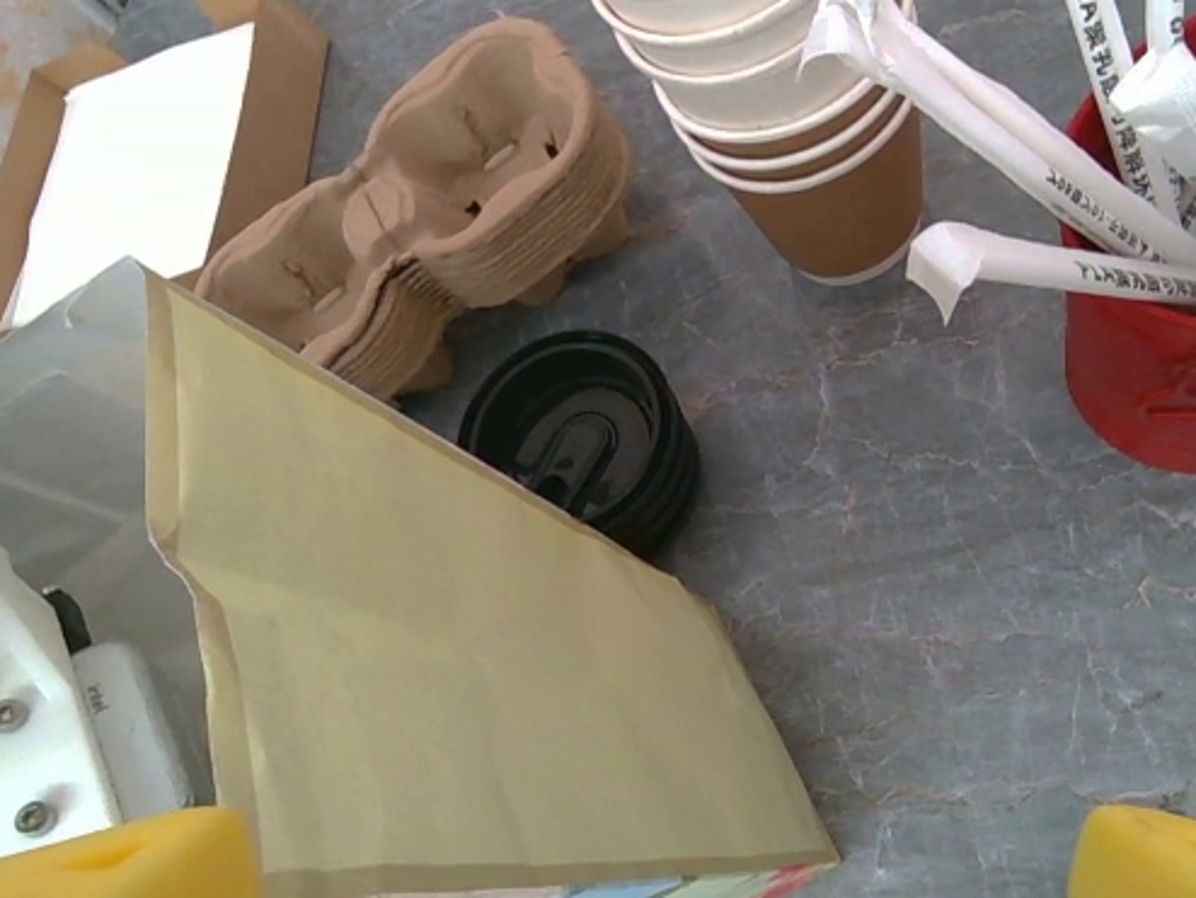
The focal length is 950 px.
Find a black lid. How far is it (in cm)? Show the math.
Pixel: (577, 417)
Endpoints: (500, 367), (692, 485)
Size in pixels = √((692 - 500)² + (485 - 367)²) = 225 px
Physical size ≈ 9.3 cm
Depth = focal length · physical size / size in pixels = 950 · 9.3 / 225 = 39.3 cm
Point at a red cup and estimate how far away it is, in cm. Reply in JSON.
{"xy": [1189, 393], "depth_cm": 26.0}
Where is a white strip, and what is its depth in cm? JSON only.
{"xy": [952, 257], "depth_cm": 19.1}
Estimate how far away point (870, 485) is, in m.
0.373
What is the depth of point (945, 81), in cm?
21.4
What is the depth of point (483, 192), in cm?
44.3
